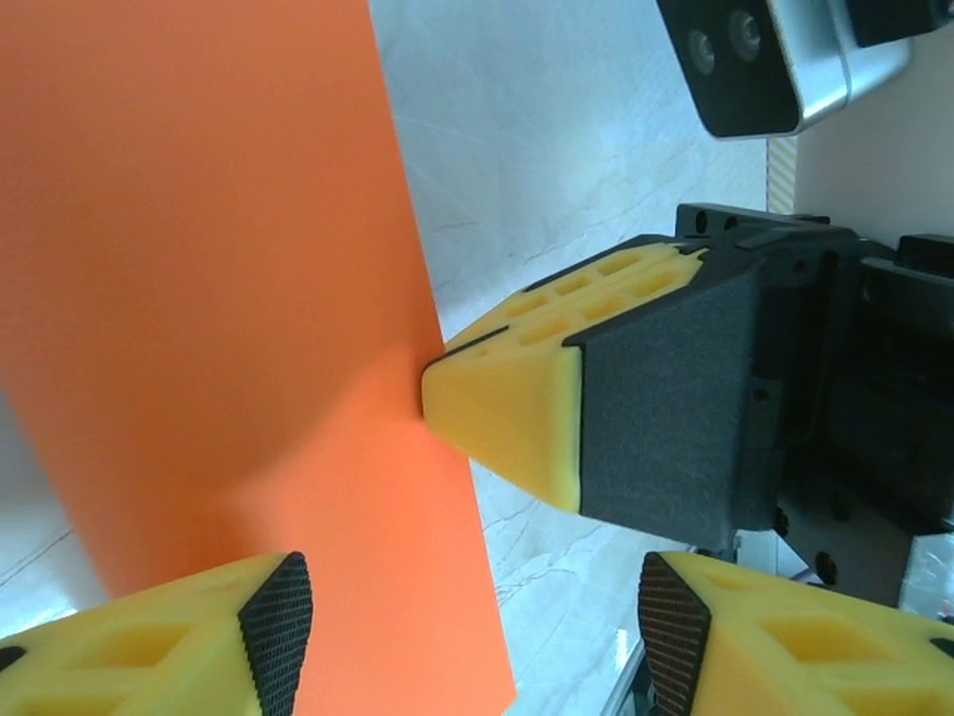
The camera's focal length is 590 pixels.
The left/right gap between the gripper fingers and the orange sheet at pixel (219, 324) measures 4.6 centimeters left.
In the eye-in-hand camera, the up/down gap between the gripper's aim and the orange sheet is 3.2 centimeters up.
Looking down the gripper's axis, the fingertips are behind the orange sheet by 3.0 centimeters.
